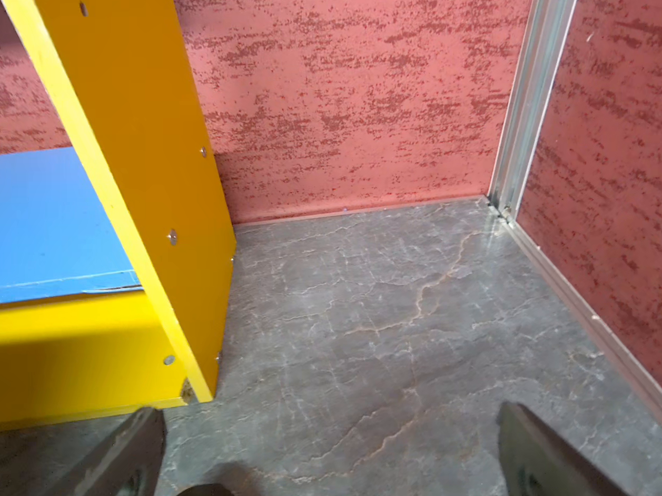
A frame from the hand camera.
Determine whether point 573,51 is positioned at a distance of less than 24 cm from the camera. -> no
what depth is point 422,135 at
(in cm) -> around 48 cm
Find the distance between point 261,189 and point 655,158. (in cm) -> around 43 cm
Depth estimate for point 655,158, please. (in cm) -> around 32 cm
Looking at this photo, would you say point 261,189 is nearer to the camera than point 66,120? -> no
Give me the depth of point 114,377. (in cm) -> around 32 cm
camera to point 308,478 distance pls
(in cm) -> around 26 cm
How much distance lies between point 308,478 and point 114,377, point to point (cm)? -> around 19 cm
